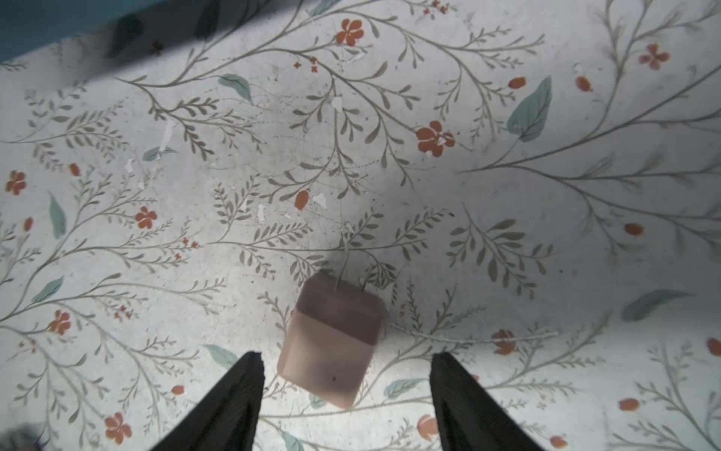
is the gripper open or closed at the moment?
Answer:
it's open
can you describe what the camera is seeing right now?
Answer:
a small pinkish-brown block-shaped object sits on a pale surface printed with leafy vines and little reddish flowers. two dark gripper fingers come in from the bottom edge, one on each side of the view below the object. there's also a blurry bluish shape in the top left corner.
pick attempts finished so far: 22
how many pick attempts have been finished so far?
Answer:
22 pick attempts have been finished so far.
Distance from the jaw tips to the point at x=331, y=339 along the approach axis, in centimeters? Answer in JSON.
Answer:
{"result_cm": 1.7}
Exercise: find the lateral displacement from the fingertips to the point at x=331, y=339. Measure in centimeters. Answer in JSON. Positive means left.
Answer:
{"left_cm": 1.0}
